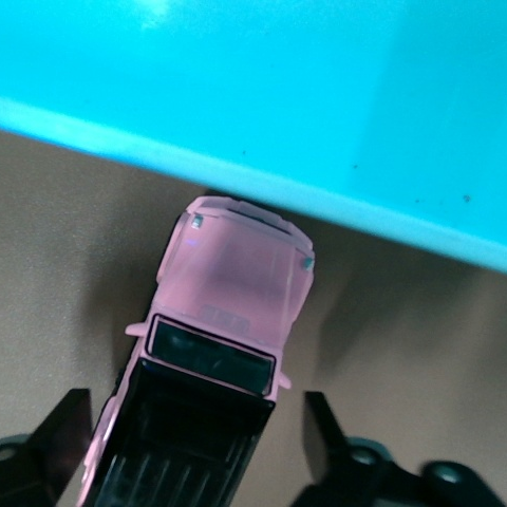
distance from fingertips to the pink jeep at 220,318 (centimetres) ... 5.9
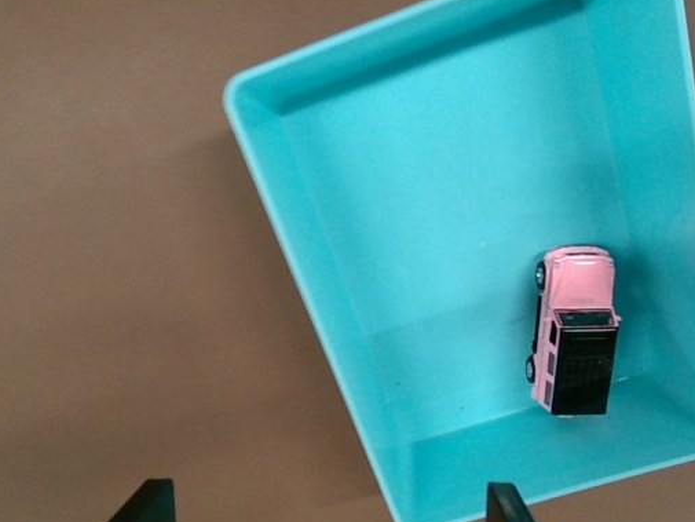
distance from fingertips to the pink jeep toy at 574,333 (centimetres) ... 26.4
